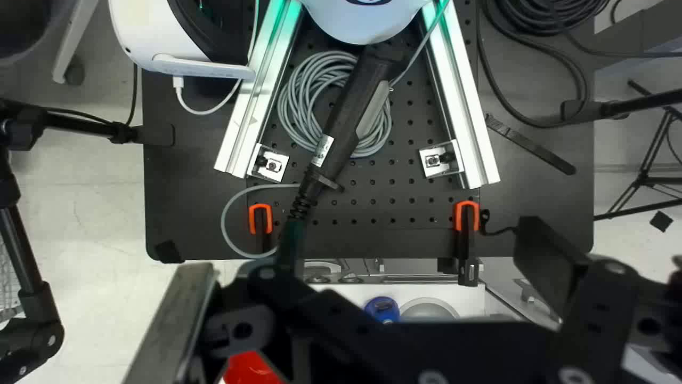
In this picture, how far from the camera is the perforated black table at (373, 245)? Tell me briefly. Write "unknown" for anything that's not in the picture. About 53.4 cm.
